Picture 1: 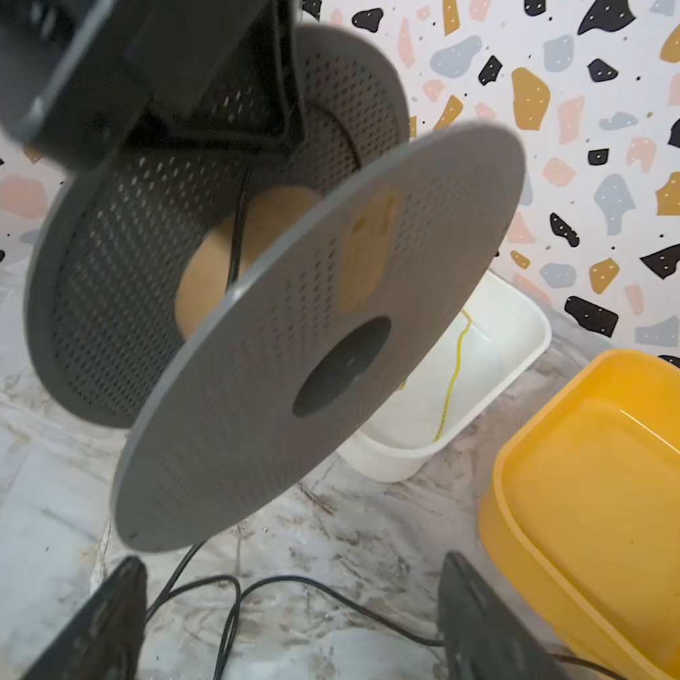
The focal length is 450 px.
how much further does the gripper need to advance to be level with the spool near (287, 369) 54 millimetres
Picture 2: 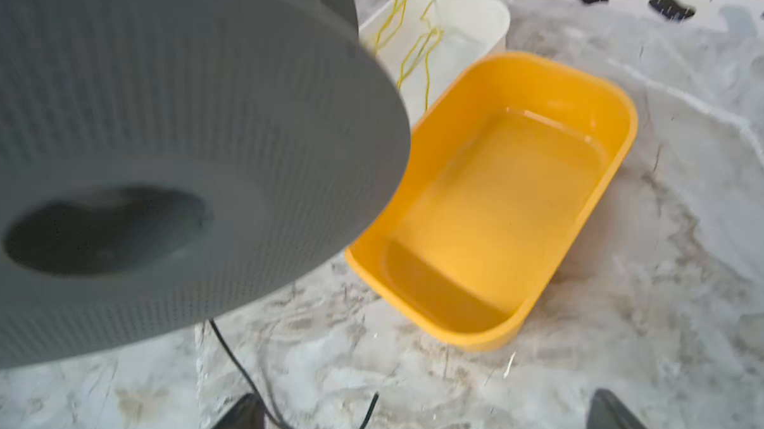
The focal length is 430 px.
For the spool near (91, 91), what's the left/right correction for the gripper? Left 67 millimetres
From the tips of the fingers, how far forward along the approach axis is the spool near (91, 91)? 24 millimetres
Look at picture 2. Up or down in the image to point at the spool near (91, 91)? Up
